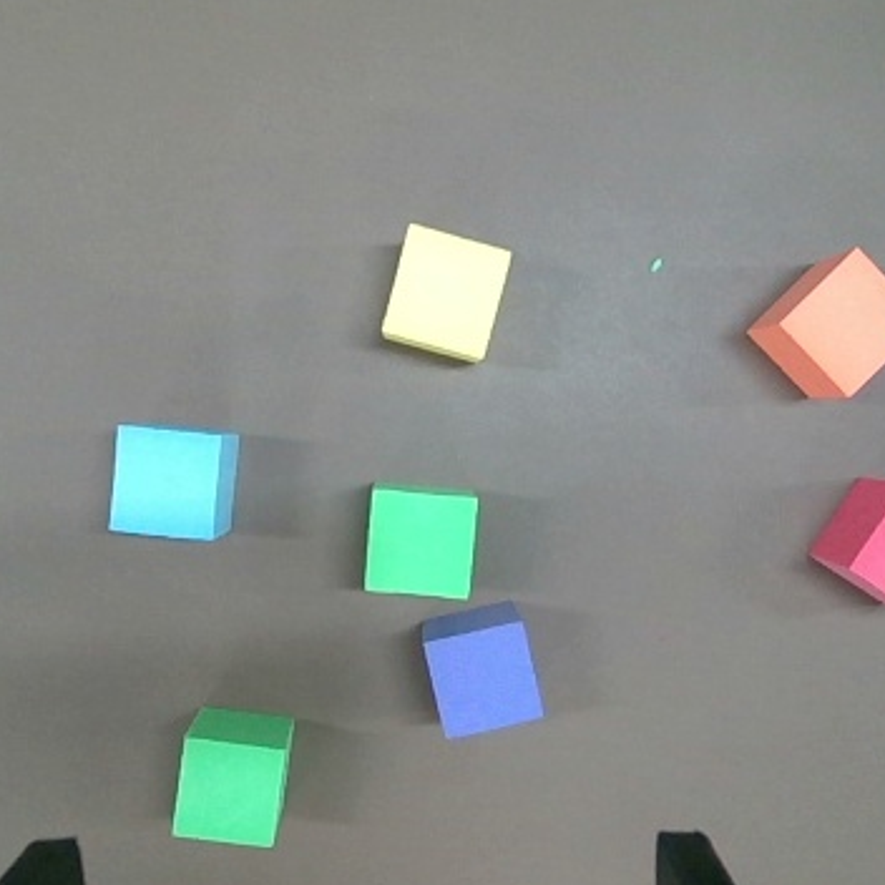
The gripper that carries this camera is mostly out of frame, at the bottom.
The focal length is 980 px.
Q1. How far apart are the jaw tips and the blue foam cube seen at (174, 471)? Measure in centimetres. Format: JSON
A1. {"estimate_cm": 41.4}

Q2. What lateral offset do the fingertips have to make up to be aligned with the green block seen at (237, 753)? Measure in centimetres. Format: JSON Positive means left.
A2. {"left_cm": 10.1}

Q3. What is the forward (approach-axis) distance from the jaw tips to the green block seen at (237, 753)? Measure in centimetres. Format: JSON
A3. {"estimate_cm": 39.1}

